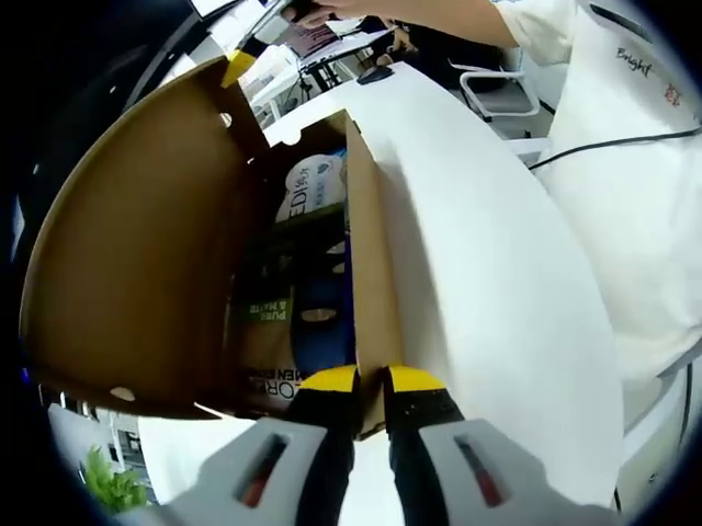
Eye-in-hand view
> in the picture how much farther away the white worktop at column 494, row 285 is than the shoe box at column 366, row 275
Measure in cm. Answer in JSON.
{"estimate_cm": 3.2}
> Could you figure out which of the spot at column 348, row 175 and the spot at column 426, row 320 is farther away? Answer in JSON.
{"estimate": "spot at column 426, row 320"}
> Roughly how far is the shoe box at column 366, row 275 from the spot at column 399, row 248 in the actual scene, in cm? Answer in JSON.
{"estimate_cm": 9.2}
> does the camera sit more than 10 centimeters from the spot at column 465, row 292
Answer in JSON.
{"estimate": true}
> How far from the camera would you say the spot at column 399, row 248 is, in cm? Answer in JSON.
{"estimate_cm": 21.8}
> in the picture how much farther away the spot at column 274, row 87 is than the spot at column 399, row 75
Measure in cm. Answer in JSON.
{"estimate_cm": 98.0}
